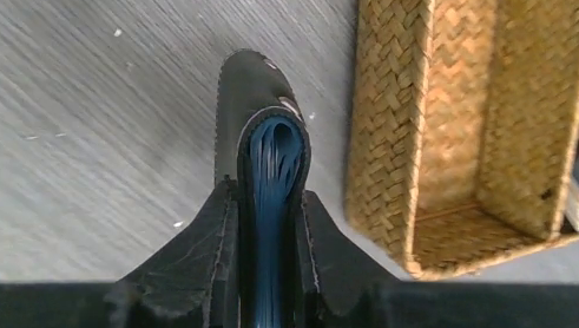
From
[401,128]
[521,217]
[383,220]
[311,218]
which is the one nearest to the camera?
[311,218]

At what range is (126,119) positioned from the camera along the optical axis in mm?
226

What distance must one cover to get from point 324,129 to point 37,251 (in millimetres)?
151

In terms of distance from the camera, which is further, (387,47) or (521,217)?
(521,217)

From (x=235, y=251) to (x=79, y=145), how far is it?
145mm

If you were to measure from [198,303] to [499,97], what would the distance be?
10.99 inches

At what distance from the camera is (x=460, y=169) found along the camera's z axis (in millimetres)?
321

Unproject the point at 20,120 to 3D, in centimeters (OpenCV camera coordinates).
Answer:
(-11.1, -1.8, 20.7)

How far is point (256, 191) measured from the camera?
123 millimetres

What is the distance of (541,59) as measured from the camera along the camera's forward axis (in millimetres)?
273

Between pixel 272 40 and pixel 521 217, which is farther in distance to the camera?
pixel 521 217

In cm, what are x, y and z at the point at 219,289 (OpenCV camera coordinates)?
(-1.1, 1.9, 7.8)

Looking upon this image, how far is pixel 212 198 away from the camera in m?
0.132

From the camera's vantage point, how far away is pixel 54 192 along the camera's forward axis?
22.2 cm

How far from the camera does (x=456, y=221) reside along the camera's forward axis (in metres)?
0.315

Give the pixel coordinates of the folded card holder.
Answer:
[252, 93]

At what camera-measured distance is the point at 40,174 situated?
217 mm
